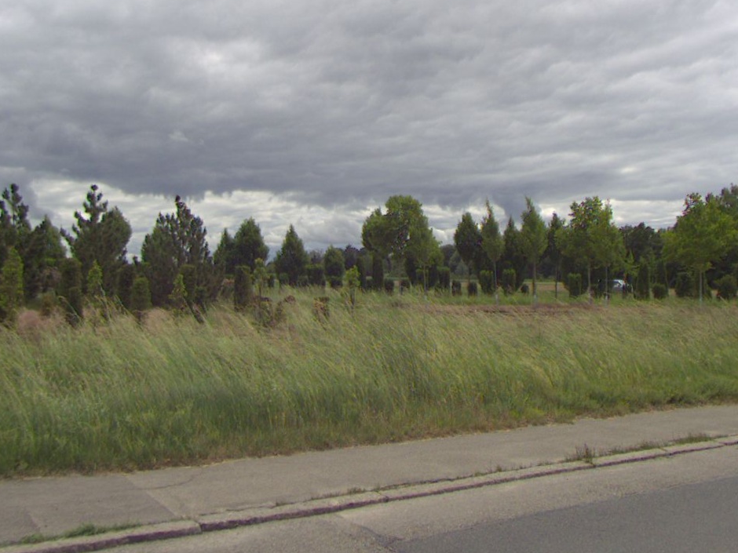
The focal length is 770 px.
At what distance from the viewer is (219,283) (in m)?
26.6

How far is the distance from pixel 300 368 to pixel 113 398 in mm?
2000

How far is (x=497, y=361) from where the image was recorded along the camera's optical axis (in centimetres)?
914

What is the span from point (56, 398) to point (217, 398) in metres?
1.50

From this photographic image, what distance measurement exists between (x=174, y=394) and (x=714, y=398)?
676 centimetres

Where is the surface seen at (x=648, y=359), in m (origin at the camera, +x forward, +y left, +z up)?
(10.61, -3.71, -1.06)

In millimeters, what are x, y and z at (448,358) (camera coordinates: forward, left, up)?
(8863, -888, -898)

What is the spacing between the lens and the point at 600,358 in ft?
33.4

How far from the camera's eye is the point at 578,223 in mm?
38385

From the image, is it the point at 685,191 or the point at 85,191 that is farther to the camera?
the point at 685,191

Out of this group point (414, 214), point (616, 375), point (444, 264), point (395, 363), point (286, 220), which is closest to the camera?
point (395, 363)

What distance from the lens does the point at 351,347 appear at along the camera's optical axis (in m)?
9.19

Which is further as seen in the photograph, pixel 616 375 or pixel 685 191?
pixel 685 191

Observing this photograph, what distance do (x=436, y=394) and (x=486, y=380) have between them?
755mm

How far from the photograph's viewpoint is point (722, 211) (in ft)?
127

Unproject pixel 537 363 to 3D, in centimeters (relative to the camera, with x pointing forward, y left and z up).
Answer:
(964, -205, -102)

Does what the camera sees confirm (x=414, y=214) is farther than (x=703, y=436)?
Yes

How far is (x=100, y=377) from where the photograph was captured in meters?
7.06

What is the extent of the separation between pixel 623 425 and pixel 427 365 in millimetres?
2083

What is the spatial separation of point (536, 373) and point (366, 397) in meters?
2.35

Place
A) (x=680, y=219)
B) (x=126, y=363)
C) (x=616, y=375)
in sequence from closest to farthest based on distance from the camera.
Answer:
(x=126, y=363), (x=616, y=375), (x=680, y=219)

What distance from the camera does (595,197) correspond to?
38.5m

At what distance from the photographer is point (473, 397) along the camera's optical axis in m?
8.55
